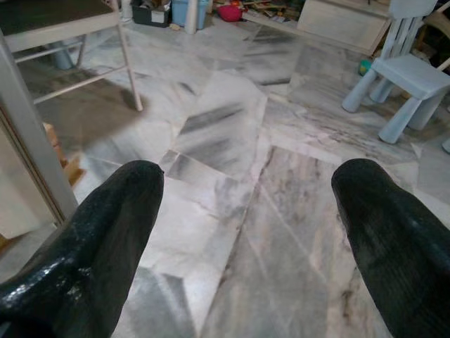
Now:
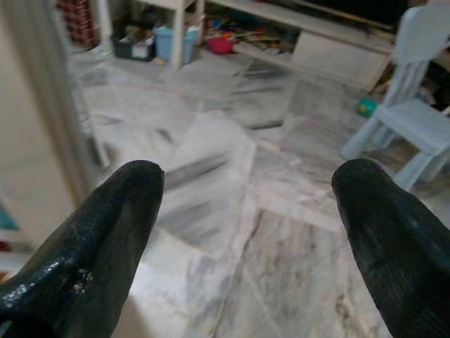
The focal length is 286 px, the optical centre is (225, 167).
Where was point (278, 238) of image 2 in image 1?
[289, 167]
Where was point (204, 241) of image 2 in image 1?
[227, 167]
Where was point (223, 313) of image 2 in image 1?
[246, 217]
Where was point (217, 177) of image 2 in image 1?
[235, 121]
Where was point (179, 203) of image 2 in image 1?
[204, 139]
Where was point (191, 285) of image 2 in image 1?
[219, 197]
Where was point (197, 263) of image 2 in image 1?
[222, 182]
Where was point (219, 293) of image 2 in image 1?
[242, 203]
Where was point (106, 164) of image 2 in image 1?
[140, 108]
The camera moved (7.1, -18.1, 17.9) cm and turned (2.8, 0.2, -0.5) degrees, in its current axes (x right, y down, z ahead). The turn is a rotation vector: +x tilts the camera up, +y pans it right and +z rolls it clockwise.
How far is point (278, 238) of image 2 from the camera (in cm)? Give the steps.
Match in image 1: (289, 167)
Lens distortion: small
With the camera's turn undone = (289, 167) rotated by (-2.8, -0.2, 0.5) degrees = (288, 182)
Shift in y = 182 - 238 = -56 px
Pixels from centre = 182 - 167 = 15 px
Depth = (focal length × move down - pixels from centre × move ahead) / shift = (286 × (-18.1) - 15 × 17.9) / (-56) = (-5176.6 - 268.5) / (-56) = -5445.1 / (-56) = 97.2 cm
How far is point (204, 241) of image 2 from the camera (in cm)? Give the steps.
Match in image 1: (227, 167)
Lens distortion: small
With the camera's turn undone = (227, 167) rotated by (-2.8, -0.2, 0.5) degrees = (226, 181)
Shift in y = 181 - 241 = -60 px
Pixels from centre = 181 - 167 = 14 px
Depth = (focal length × move down - pixels from centre × move ahead) / shift = (286 × (-18.1) - 14 × 17.9) / (-60) = (-5176.6 - 250.6) / (-60) = -5427.2 / (-60) = 90.5 cm
